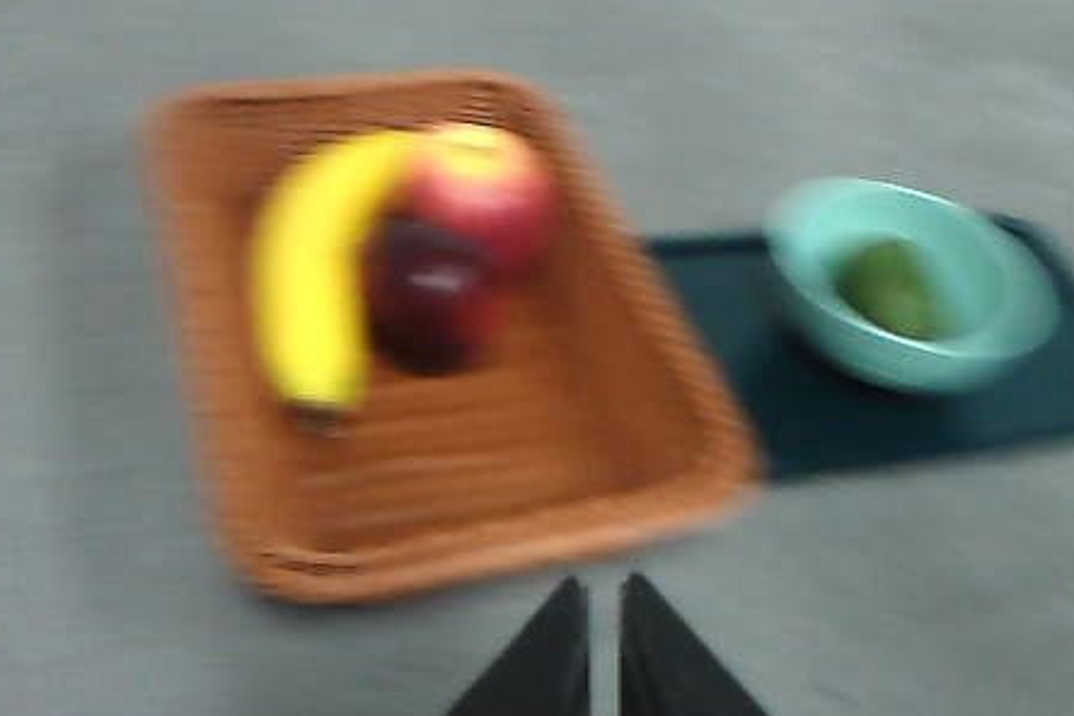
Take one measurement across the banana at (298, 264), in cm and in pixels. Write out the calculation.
Actual size ≈ 4.9 cm
Edge pixels: (251, 254), (360, 277)
Size in the image = √((360 - 251)² + (277 - 254)²) = 111 px
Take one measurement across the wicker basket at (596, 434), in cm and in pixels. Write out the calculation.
Actual size ≈ 19.9 cm
Edge pixels: (185, 364), (657, 269)
Size in the image = √((657 - 185)² + (364 - 269)²) = 481 px
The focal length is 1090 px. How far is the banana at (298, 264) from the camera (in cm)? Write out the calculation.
Depth = focal length · actual size / size in the image = 1090 · 4.9 / 111 = 48.1 cm
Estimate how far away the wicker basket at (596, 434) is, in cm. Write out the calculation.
Depth = focal length · actual size / size in the image = 1090 · 19.9 / 481 = 45.1 cm
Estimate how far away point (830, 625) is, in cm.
44.2
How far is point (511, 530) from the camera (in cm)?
37.5
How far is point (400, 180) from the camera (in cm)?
50.4
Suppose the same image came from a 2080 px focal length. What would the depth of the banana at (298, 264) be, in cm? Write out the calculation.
Depth = focal length · actual size / size in the image = 2080 · 4.9 / 111 = 91.8 cm
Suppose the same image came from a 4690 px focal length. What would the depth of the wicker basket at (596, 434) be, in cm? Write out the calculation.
Depth = focal length · actual size / size in the image = 4690 · 19.9 / 481 = 194.0 cm
